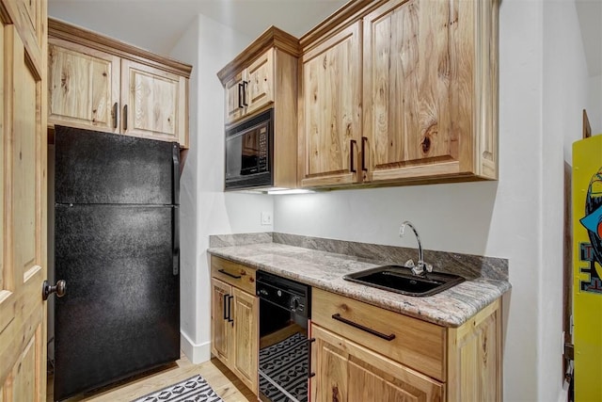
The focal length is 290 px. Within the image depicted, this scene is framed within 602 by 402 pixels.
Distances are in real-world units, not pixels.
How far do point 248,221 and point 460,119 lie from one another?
6.17 feet

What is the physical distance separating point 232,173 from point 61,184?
1.08 meters

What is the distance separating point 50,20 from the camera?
6.17 feet

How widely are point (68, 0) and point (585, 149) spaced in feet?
11.6

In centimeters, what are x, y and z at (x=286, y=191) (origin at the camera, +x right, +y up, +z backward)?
(-12, 7, -230)

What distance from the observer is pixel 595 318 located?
5.26ft

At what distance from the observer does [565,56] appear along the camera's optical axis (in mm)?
1814

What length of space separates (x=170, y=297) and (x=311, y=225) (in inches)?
47.5

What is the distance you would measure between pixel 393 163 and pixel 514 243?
2.13 feet

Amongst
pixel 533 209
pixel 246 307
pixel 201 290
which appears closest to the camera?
pixel 533 209

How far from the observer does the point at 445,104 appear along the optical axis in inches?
49.1

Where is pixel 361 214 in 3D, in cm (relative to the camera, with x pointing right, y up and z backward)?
(41, -9, -197)

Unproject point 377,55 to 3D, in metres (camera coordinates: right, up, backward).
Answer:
(0.39, 0.74, -1.49)

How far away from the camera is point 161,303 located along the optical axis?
2168mm

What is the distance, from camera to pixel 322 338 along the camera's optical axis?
1388 mm

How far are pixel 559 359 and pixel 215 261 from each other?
89.8 inches

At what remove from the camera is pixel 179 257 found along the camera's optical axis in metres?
2.25

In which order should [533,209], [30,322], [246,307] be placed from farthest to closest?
[246,307], [533,209], [30,322]

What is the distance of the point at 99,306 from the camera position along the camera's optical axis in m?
1.92

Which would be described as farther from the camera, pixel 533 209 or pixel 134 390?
pixel 134 390

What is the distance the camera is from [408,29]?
1362 millimetres

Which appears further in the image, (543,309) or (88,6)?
(88,6)

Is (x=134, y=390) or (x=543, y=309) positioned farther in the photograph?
(x=134, y=390)
